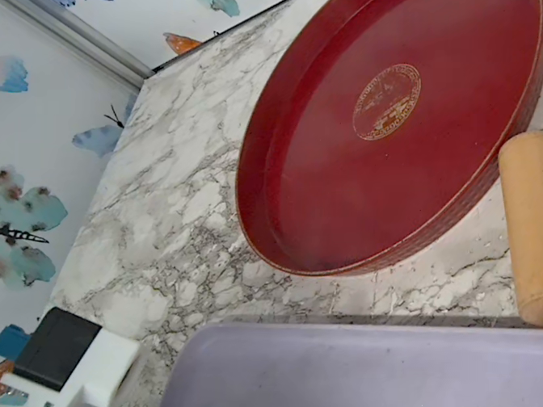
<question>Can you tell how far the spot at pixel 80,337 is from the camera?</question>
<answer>The z-distance from the camera to the spot at pixel 80,337 is 28.4 cm.</answer>
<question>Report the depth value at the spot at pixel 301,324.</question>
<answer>In camera coordinates, the spot at pixel 301,324 has a depth of 39.2 cm.</answer>
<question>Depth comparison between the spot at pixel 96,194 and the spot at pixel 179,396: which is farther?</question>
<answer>Of the spot at pixel 96,194 and the spot at pixel 179,396, the more distant from the viewpoint is the spot at pixel 96,194.</answer>
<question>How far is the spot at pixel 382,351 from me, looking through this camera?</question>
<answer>Measured from the camera, the spot at pixel 382,351 is 33.6 cm away.</answer>
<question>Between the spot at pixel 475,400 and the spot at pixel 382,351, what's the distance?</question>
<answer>A string stretched from the spot at pixel 475,400 to the spot at pixel 382,351 would measure 7.4 cm.</answer>
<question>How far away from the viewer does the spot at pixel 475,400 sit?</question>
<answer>The camera is separated from the spot at pixel 475,400 by 27.3 cm.</answer>
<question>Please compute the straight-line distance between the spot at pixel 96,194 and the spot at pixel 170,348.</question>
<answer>The distance of the spot at pixel 96,194 from the spot at pixel 170,348 is about 35.5 cm.</answer>
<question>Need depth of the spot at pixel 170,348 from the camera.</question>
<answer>The spot at pixel 170,348 sits 52.3 cm from the camera.</answer>
